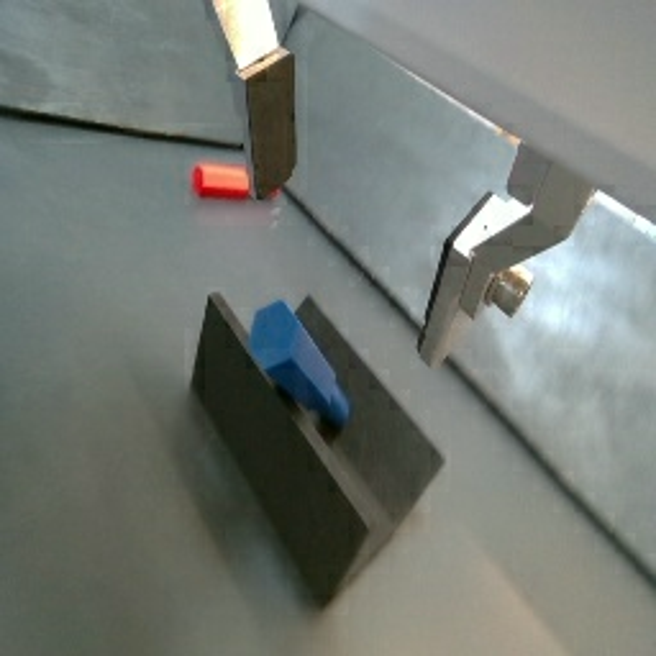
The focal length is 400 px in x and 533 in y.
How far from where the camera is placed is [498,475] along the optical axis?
0.984 feet

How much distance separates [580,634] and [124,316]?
0.308 meters

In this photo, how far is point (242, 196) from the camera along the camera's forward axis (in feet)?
1.406

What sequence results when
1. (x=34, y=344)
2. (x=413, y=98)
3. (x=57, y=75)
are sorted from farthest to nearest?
1. (x=413, y=98)
2. (x=57, y=75)
3. (x=34, y=344)

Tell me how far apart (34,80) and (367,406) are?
1.197 feet

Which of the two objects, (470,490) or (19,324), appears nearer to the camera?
(19,324)

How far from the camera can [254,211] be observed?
1.396ft

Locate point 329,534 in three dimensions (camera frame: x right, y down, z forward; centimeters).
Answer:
(0.4, 6.5, 17.2)

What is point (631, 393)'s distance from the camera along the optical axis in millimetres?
327

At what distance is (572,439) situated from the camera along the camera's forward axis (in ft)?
1.075

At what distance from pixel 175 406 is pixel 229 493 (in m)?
0.050

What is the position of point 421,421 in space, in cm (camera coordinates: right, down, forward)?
(7.7, 5.2, 30.4)

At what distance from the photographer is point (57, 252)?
26.2cm

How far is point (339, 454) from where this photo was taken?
0.774ft

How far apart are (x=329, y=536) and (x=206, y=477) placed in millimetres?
68

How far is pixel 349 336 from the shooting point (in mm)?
341

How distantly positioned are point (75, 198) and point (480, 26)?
0.329m

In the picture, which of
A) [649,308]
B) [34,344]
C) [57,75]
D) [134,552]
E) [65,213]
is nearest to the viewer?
[134,552]

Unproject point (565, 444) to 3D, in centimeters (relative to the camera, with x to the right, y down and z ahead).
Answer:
(20.2, 7.0, 32.8)

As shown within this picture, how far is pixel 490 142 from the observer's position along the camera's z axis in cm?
44.0

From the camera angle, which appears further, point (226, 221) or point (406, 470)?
point (226, 221)

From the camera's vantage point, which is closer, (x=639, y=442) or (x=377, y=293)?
(x=639, y=442)

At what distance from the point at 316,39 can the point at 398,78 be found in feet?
0.453
